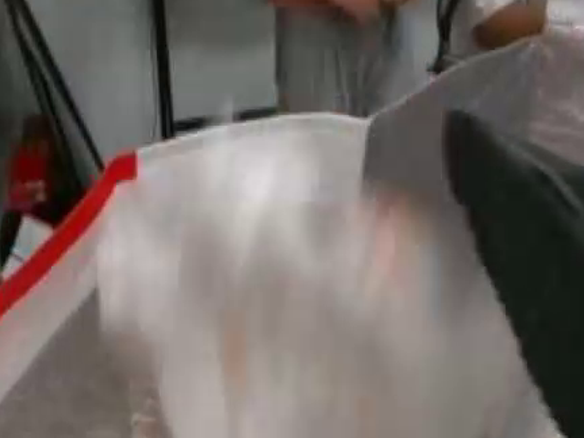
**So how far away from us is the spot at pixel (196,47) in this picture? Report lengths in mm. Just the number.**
2910

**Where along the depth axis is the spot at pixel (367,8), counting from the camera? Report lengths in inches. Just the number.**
60.0

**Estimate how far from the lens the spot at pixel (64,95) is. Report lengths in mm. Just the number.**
2536

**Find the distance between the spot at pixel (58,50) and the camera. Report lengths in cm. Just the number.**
281.8

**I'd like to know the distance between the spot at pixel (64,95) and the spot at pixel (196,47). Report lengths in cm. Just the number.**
65.0

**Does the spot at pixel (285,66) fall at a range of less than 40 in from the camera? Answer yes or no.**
No.

